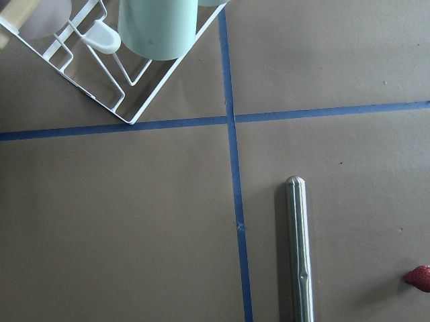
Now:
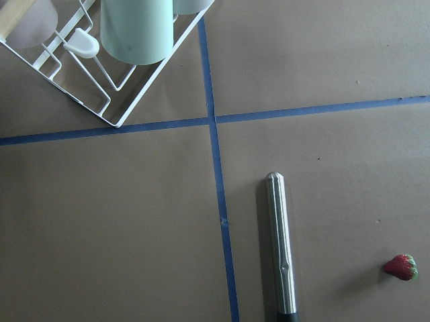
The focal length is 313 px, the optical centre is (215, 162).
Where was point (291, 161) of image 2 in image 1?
[313, 164]
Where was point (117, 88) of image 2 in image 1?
[132, 82]
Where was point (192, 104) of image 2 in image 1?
[210, 102]
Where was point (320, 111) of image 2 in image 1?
[344, 112]
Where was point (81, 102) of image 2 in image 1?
[93, 97]
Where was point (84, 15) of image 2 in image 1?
[98, 2]
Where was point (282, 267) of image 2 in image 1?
[301, 276]
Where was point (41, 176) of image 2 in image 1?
[51, 173]
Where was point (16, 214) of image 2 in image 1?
[24, 213]
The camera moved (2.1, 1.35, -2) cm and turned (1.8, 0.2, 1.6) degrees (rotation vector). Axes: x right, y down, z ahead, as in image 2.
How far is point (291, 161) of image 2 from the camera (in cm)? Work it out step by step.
Match in image 1: (313, 164)
Lens distortion: small
With the camera's turn undone = (313, 164) rotated by (-1.8, -0.2, -1.6) degrees = (312, 171)
Shift in x = 312 - 291 = 21 px
Pixels from centre = 312 - 215 = 97 px
Depth = (focal length * move right - pixels from centre * move ahead) / shift = (313 * 2.1 - 97 * (-2)) / 21 = (657.3 - (-194)) / 21 = 851.3 / 21 = 40.5 cm
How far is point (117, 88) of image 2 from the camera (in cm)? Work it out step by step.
Match in image 1: (132, 82)
Lens distortion: small
With the camera's turn undone = (132, 82) rotated by (-1.8, -0.2, -1.6) degrees = (129, 95)
Shift in x = 129 - 117 = 12 px
Pixels from centre = 129 - 215 = -86 px
Depth = (focal length * move right - pixels from centre * move ahead) / shift = (313 * 2.1 - (-86) * (-2)) / 12 = (657.3 - 172) / 12 = 485.3 / 12 = 40.4 cm
